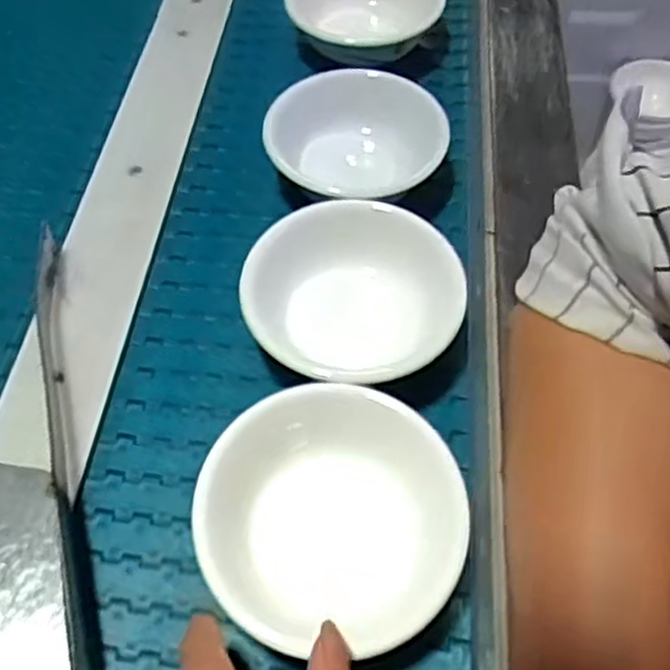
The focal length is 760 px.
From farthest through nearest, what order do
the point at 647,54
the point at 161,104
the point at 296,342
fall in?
the point at 647,54, the point at 161,104, the point at 296,342

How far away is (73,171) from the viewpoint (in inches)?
19.70

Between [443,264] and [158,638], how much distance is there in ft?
0.740

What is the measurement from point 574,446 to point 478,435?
0.351 ft

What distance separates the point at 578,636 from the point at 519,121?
29.4cm

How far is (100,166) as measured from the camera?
48.1 cm

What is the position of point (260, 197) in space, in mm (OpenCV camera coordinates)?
(-49, -90, 484)

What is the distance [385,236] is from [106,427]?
0.180 metres

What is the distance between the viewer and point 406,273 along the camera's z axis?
0.403 m

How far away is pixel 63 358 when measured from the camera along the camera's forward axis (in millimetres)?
415

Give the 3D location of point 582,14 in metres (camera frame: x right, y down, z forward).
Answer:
(0.311, -0.402, 0.924)

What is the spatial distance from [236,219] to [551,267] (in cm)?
22.0

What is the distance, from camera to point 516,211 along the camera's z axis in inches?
16.44

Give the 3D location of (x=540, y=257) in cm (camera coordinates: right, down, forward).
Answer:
(9.0, -3.5, 33.2)

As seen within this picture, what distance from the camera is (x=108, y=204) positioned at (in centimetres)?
47.0

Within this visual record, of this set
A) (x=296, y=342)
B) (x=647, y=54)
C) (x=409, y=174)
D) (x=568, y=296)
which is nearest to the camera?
(x=568, y=296)

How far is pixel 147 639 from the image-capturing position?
34.7 cm

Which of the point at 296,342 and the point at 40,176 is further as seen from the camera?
the point at 40,176

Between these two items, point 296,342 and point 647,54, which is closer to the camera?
point 296,342

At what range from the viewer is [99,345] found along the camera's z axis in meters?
0.424

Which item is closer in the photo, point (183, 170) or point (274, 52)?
point (183, 170)

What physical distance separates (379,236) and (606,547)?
0.197m

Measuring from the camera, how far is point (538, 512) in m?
0.294
